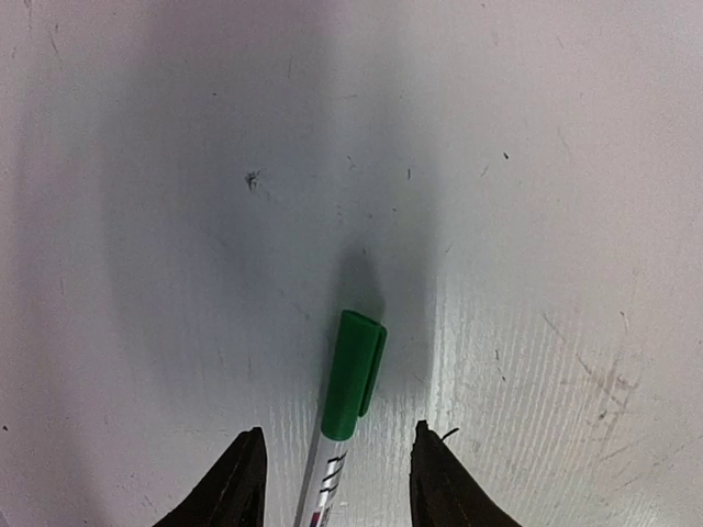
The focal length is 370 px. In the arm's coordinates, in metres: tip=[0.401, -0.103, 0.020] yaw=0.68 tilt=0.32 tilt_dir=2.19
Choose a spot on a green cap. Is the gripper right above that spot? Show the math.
Green cap: pixel (363, 335)
Going straight down, the gripper lands at: (342, 415)
Offset right in the image ≈ 0.006 m
Offset up in the image ≈ 0.026 m
Image right, in the arm's axes = (cos(yaw), sin(yaw)) = (cos(0.68), sin(0.68)) = (0.778, 0.629)
Image up, in the arm's axes = (-sin(yaw), cos(yaw)) = (-0.629, 0.778)
Move = offset right × image right + offset up × image up = 0.006 × (0.778, 0.629) + 0.026 × (-0.629, 0.778) = (-0.012, 0.024) m
Goal = tip + move = (0.401, -0.103) + (-0.012, 0.024) = (0.389, -0.079) m
Length of the move = √((-0.012)² + 0.024²) = 0.027 m
Lined up (within 0.02 m)? 0.027 ≥ 0.02, so no
